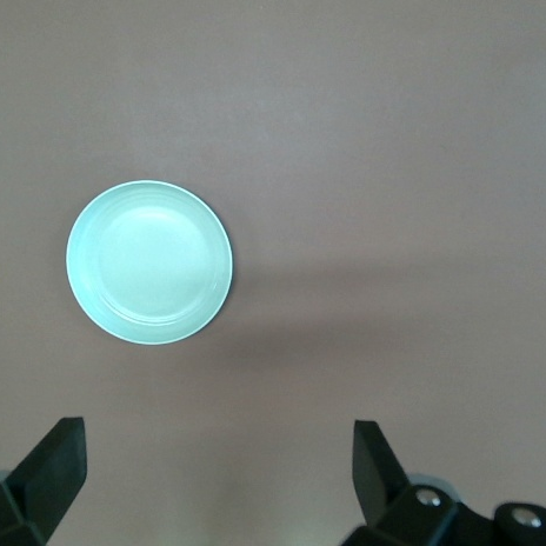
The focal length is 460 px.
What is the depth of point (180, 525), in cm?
62.5
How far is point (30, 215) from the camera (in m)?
0.563
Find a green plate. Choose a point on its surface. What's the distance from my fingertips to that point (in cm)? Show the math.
Where the fingertips would meet: at (224, 431), depth ~ 16.4 cm
Green plate: at (148, 262), depth ~ 56.2 cm
Ahead = object depth - fingertip depth = 56.2 - 16.4 = 39.8 cm
Right of the fingertips ~ -12.0 cm
Down from the fingertips ~ -6.3 cm
Total distance = sqrt(ahead**2 + right**2 + down**2) = sqrt(39.8**2 + (-12.0)**2 + (-6.3)**2) = 42.0 cm
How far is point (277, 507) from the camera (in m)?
0.617
